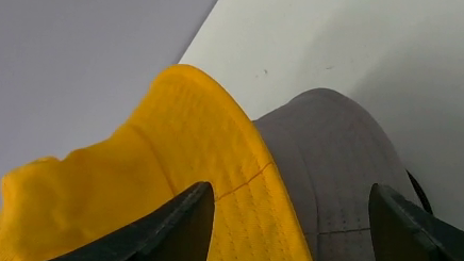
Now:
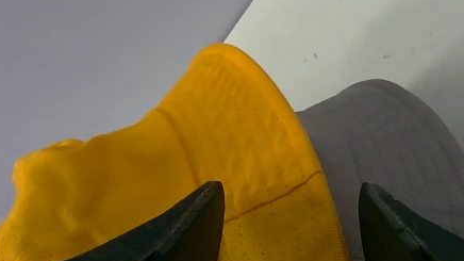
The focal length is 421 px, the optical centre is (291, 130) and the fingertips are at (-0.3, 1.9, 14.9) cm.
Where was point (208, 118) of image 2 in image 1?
[174, 128]
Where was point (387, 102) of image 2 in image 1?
[329, 107]
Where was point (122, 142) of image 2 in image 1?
[99, 153]
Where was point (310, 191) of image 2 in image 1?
[265, 179]
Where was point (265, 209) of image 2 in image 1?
[229, 197]
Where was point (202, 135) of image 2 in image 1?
[170, 143]
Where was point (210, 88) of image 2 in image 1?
[173, 103]
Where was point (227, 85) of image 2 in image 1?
[188, 99]
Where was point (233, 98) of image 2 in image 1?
[195, 109]
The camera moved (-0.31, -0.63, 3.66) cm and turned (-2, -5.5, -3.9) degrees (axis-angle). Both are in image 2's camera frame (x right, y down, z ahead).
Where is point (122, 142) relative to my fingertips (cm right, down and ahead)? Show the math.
Match in image 1: (99, 153)
Lens distortion: small
With the camera's turn undone = (99, 153) rotated by (2, 5.5, 3.9) degrees = (145, 126)
Disparity in x = 145 − 122 = 23 px
Pixels from centre = 145 − 291 = -146 px
Depth = (focal length × move right − pixels from centre × move ahead) / disparity = (421 × (-0.31) − (-146) × 3.66) / 23 = (-130.51 − (-534.36)) / 23 = 403.85 / 23 = 17.6 cm
Right of the camera = (x − centre x) × depth / focal length = (122 − 291) × 17.6 / 421 = -7.1 cm
Down from the camera = (y − centre y) × depth / focal length = (142 − 130) × 17.6 / 421 = 0.5 cm
From the fingertips = (right, down, depth) − fingertips = (-7.1, 0.5, 17.6) − (-0.3, 1.9, 14.9) = (-6.8, -1.4, 2.7) cm
Is that point where the fingertips would close? no
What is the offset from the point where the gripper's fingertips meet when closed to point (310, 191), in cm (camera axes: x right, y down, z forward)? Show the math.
Match in image 1: (265, 179)
Lens distortion: small
With the camera's turn undone = (265, 179) rotated by (2, 5.5, 3.9) degrees = (303, 164)
Disparity in y = 164 − 191 = -27 px
Pixels from centre = 164 − 130 = 34 px
Depth = (focal length × move down − pixels from centre × move ahead) / disparity = (421 × (-0.63) − 34 × 3.66) / (-27) = (-265.23 − 124.44) / (-27) = -389.67 / (-27) = 14.4 cm
Right of the camera = (x − centre x) × depth / focal length = (310 − 291) × 14.4 / 421 = 0.6 cm
Down from the camera = (y − centre y) × depth / focal length = (191 − 130) × 14.4 / 421 = 2.1 cm
From the fingertips = (right, down, depth) − fingertips = (0.6, 2.1, 14.4) − (-0.3, 1.9, 14.9) = (0.9, 0.2, -0.5) cm
Is that point where the fingertips would close? yes
